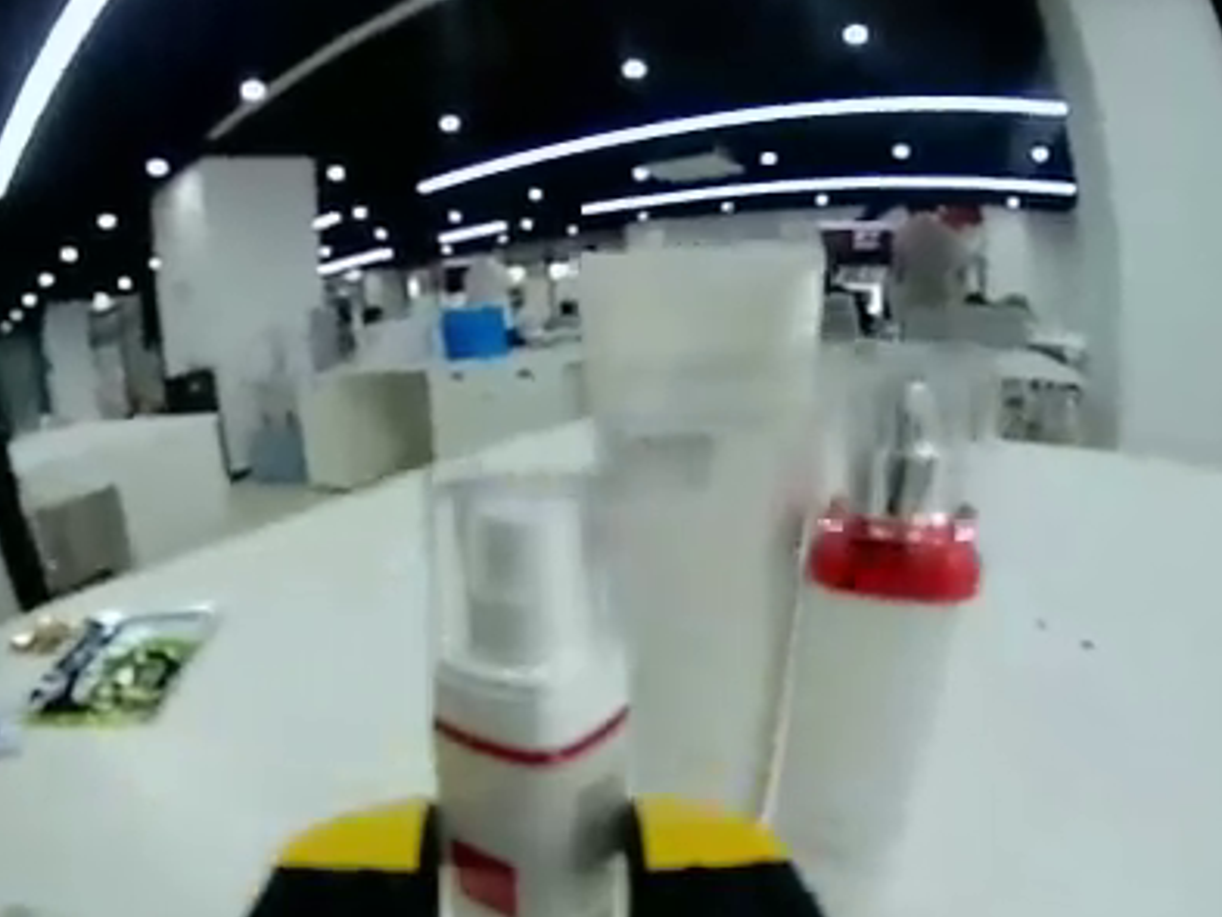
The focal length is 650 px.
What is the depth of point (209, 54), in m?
2.73
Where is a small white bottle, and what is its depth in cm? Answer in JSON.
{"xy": [527, 676], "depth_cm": 9.0}
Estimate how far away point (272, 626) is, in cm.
39.8
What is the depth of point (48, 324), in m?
4.61
